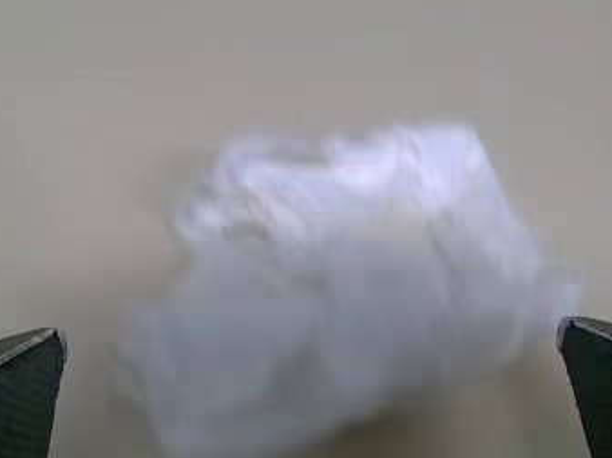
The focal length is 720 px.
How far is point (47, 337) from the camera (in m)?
0.097
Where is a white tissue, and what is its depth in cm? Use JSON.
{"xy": [366, 272], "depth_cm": 12.8}
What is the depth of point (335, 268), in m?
0.129
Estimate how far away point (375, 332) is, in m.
0.122
